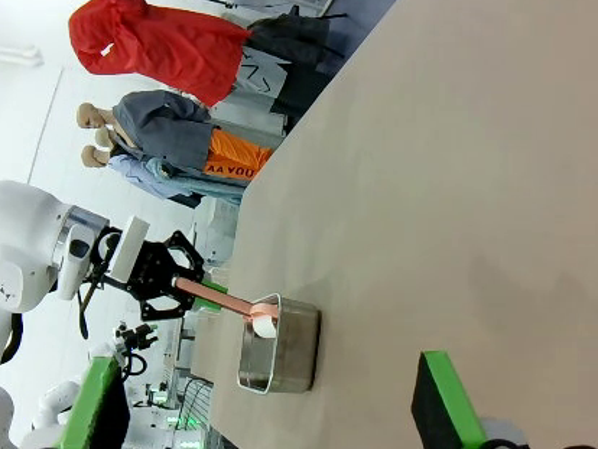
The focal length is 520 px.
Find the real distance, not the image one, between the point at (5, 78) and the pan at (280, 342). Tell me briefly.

roughly 15.8 ft

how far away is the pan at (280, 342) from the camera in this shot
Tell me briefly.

Roughly 2.0 ft.

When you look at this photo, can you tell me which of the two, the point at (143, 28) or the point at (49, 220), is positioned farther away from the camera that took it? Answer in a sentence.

The point at (143, 28) is more distant.

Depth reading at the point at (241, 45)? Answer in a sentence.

The depth is 8.2 ft.

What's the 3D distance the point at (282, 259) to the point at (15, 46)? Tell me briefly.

Looks like 14.8 ft.

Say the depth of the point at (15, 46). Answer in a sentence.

I'd estimate 13.6 ft.

